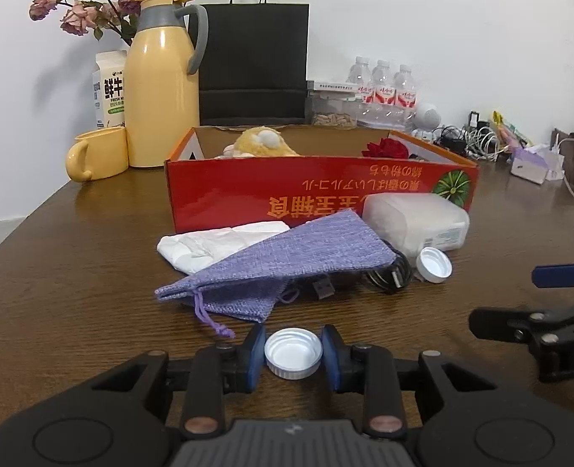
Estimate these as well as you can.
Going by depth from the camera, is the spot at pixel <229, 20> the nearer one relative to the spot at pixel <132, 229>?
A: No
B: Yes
A: No
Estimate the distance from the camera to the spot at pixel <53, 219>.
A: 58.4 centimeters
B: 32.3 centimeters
B: 32.3 centimeters
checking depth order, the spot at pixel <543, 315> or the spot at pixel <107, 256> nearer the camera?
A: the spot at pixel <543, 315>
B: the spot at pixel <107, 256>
A: the spot at pixel <543, 315>
